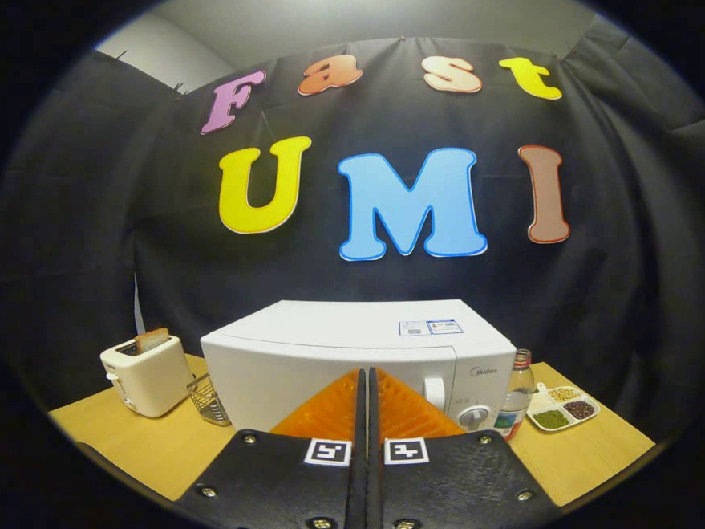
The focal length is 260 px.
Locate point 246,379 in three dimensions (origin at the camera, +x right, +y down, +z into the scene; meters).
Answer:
(-0.135, 0.162, 0.280)

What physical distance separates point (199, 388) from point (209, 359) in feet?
0.771

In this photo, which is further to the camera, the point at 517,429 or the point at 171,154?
the point at 171,154

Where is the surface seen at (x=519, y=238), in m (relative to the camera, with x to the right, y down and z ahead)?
(0.390, -0.071, 0.526)

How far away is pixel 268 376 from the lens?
0.891 feet

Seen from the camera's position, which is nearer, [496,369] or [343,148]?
[496,369]

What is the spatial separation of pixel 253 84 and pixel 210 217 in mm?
629

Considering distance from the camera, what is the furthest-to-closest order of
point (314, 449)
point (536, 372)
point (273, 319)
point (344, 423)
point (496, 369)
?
point (536, 372) > point (273, 319) > point (496, 369) > point (344, 423) > point (314, 449)

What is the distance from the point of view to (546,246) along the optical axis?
50.9 centimetres

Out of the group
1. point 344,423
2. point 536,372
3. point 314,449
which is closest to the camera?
point 314,449

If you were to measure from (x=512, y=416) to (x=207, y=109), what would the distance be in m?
1.364

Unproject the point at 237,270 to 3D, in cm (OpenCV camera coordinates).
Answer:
(-32.9, 1.8, 69.7)

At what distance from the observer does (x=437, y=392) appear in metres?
0.224

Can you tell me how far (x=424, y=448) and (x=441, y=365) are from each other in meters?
0.195

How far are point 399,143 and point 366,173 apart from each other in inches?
5.18

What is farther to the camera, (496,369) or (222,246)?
(222,246)

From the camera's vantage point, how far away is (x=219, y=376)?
0.290 metres

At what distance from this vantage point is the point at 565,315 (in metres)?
0.499

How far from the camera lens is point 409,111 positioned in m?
0.592

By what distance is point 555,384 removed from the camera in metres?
0.395

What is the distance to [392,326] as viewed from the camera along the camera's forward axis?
0.352 metres

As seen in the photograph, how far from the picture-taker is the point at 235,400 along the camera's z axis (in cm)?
28.9

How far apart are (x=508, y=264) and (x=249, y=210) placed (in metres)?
0.695
